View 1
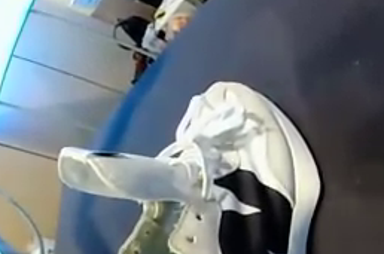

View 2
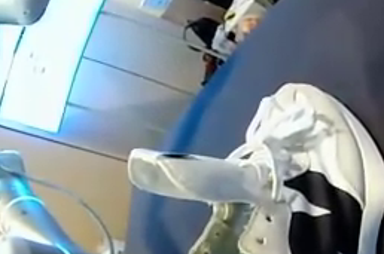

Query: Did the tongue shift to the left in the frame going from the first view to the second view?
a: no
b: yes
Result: a
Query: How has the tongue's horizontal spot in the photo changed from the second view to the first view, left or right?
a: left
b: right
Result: a
